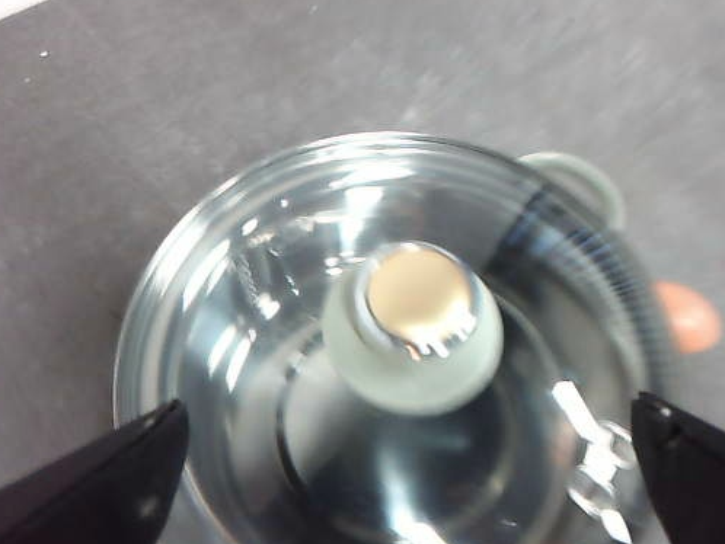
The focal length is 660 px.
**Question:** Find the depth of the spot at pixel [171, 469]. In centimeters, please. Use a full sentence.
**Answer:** The camera is separated from the spot at pixel [171, 469] by 12.3 centimeters.

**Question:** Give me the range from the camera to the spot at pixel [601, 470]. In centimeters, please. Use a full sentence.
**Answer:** Measured from the camera, the spot at pixel [601, 470] is 29.5 centimeters away.

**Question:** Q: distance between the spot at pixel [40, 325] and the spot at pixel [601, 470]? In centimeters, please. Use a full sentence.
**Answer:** The vector from the spot at pixel [40, 325] to the spot at pixel [601, 470] has a length of 35.0 centimeters.

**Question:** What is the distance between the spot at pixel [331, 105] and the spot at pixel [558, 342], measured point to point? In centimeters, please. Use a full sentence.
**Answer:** As the crow flies, the spot at pixel [331, 105] to the spot at pixel [558, 342] is 27.6 centimeters.

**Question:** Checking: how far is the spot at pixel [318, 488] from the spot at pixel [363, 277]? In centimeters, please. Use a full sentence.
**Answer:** The distance of the spot at pixel [318, 488] from the spot at pixel [363, 277] is about 15.8 centimeters.

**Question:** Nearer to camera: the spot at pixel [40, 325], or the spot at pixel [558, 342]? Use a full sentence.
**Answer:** Checking the spot at pixel [40, 325] against the spot at pixel [558, 342], the one with less depth is the spot at pixel [558, 342].

